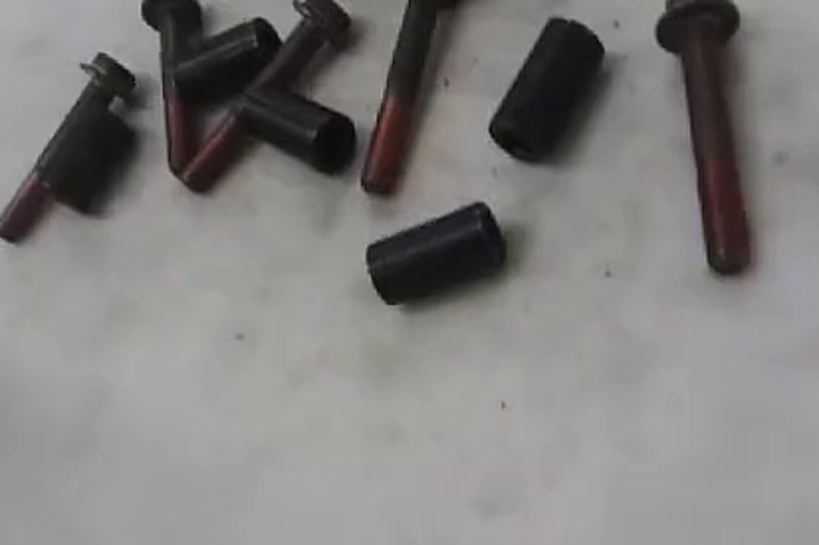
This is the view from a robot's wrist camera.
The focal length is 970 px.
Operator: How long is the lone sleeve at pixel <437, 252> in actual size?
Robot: 3.6 cm.
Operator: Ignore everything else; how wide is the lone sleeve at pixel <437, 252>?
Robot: 1.9 cm.
